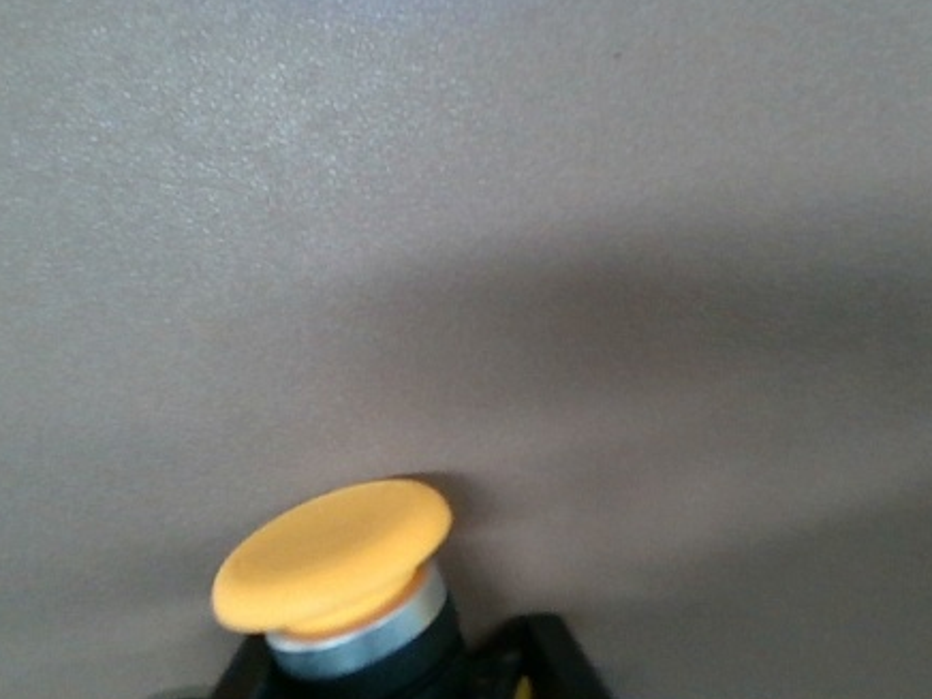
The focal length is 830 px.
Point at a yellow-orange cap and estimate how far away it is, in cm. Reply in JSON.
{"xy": [332, 563], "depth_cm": 12.7}
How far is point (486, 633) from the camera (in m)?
0.15
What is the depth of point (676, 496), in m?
0.14
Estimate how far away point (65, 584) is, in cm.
15.7
